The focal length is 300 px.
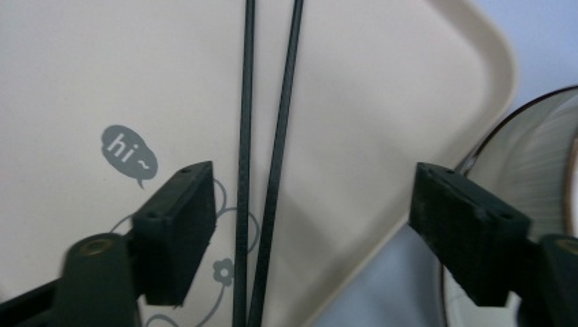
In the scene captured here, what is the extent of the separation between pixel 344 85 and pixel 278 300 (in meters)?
0.11

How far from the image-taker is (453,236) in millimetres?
79

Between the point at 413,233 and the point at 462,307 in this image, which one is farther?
the point at 413,233

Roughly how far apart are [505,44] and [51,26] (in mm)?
232

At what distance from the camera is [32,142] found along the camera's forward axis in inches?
5.47

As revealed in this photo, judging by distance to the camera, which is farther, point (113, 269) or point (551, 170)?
point (551, 170)

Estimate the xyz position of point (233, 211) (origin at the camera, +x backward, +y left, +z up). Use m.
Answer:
(-0.142, 0.026, -0.023)

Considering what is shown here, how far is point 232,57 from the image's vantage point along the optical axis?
0.15 metres

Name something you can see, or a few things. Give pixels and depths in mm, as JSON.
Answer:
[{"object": "grey speech bubble", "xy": [128, 154], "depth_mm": 142}]

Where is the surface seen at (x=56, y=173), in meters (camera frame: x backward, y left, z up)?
(-0.138, 0.109, -0.005)

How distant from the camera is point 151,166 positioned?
14.2 cm

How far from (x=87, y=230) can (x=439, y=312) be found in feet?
0.57

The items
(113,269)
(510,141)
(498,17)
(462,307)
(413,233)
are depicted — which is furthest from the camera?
(498,17)

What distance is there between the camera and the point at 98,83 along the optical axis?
145 millimetres

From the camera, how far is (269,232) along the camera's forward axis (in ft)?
0.46

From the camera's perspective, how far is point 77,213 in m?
0.14

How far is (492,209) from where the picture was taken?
6.9cm

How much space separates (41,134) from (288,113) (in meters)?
0.12
